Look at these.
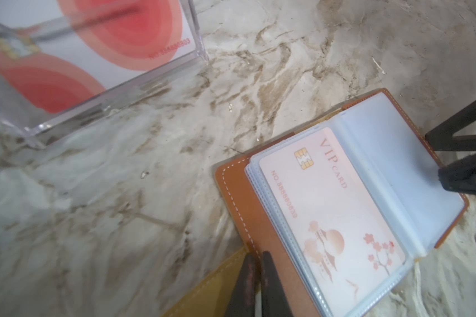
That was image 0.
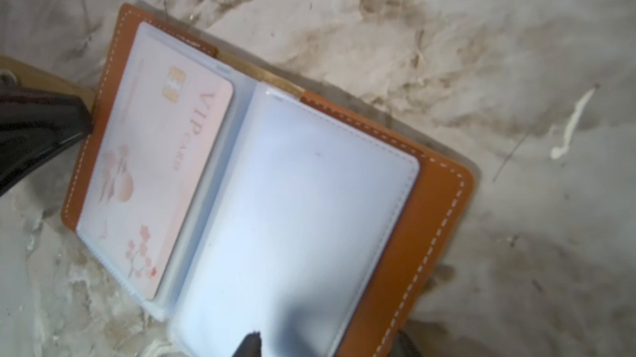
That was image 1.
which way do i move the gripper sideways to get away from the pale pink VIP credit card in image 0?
left
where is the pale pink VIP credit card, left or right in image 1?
left
